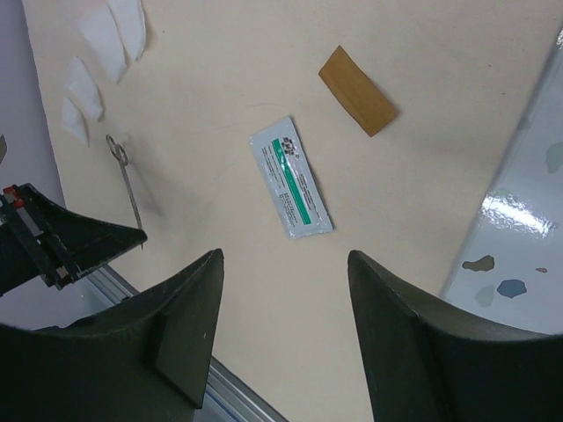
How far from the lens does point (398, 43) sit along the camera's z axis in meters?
0.197

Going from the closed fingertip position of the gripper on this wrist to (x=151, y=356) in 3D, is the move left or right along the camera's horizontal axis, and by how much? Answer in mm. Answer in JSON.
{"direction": "left", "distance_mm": 27}

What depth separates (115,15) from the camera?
34.7cm

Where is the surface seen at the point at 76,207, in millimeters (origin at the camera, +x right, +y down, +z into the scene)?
(-361, -15, 585)

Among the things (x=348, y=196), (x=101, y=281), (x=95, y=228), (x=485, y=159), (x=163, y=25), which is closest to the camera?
(x=485, y=159)

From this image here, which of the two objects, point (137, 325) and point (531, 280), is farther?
point (531, 280)

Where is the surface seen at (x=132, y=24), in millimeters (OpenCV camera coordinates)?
(-153, -189, 335)

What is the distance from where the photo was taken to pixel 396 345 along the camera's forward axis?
0.276ft

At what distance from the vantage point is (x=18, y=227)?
0.294 meters

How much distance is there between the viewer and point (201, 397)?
111mm

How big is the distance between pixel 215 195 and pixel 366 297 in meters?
0.257

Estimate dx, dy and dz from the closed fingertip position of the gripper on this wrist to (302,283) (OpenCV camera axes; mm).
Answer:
(14, 42, 162)

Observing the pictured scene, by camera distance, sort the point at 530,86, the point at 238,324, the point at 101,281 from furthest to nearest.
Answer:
the point at 101,281
the point at 238,324
the point at 530,86

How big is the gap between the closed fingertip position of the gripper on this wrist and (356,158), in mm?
116

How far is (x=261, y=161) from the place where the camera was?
0.945 feet

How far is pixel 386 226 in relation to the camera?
0.241 metres

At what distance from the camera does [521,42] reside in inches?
6.48

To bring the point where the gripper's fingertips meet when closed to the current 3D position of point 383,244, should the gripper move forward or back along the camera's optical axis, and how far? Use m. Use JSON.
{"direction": "forward", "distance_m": 0.098}

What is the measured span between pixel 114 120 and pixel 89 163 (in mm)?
120

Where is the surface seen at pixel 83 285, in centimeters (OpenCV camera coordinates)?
(-41.5, 13.9, 69.3)

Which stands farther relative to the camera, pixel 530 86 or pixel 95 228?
pixel 95 228

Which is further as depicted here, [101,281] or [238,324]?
[101,281]

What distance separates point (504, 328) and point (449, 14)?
173 mm

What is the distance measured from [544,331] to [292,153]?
0.656 ft

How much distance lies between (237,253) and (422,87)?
0.232 meters

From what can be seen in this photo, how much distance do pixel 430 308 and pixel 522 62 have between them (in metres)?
0.151

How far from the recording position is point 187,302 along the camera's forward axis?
0.313 feet
